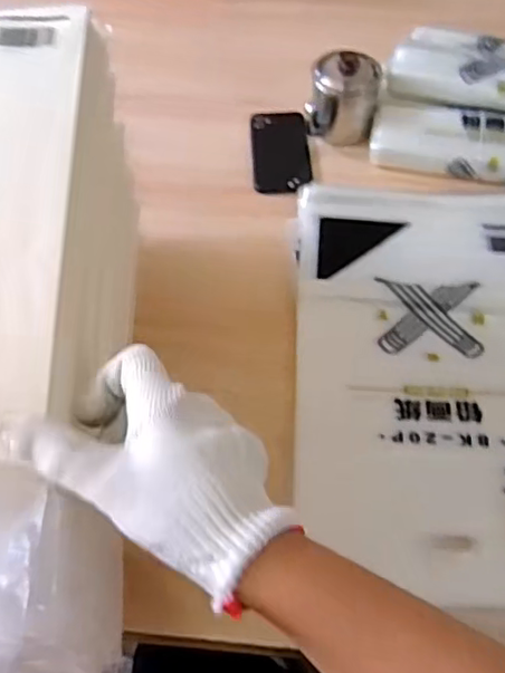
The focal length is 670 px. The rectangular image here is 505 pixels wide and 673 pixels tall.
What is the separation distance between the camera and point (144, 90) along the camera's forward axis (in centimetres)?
98.7

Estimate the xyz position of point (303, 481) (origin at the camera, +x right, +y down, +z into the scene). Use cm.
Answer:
(4.9, 13.6, 63.9)

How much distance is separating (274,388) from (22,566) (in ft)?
1.34

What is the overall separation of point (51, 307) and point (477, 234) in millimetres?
563

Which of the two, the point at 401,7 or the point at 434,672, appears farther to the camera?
the point at 401,7

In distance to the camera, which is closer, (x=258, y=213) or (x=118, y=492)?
(x=118, y=492)

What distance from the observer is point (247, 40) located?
107.8 cm

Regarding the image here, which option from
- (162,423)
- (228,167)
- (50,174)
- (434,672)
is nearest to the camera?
(434,672)

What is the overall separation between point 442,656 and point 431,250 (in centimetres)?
54.7

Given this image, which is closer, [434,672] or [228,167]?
[434,672]

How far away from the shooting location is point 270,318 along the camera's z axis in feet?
2.44

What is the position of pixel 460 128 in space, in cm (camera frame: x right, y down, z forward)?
(26.4, -26.3, 82.1)

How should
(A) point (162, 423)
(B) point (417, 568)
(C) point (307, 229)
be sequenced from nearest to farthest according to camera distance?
(A) point (162, 423) < (B) point (417, 568) < (C) point (307, 229)

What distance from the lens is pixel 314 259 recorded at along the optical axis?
2.492 feet

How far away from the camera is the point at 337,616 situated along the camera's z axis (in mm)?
301

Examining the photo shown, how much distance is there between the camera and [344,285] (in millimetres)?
737

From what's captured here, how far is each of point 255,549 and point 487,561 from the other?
0.37 metres

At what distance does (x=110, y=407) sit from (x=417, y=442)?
1.225 feet

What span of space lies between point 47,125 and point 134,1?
766 millimetres

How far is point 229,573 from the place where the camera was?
11.95 inches

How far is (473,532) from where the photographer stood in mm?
604

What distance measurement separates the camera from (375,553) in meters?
0.61

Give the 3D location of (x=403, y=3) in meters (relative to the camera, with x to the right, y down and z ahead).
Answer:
(0.254, -0.558, 1.081)
